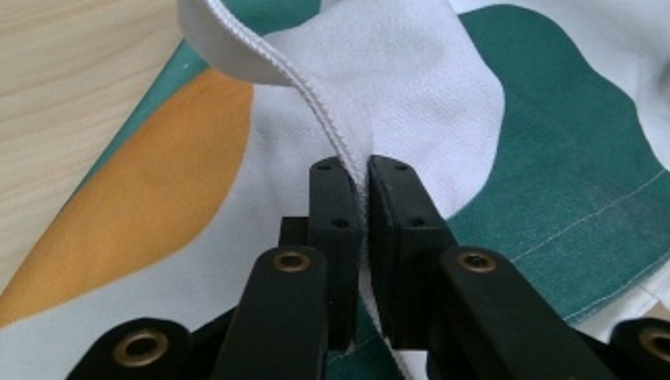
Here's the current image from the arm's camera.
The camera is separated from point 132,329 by 6 cm.
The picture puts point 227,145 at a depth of 19 cm.
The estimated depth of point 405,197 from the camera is 10 cm.
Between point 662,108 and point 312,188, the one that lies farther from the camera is point 662,108.
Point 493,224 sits 19 cm from the camera.
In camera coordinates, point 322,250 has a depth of 9 cm.
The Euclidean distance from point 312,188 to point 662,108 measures 22 cm.
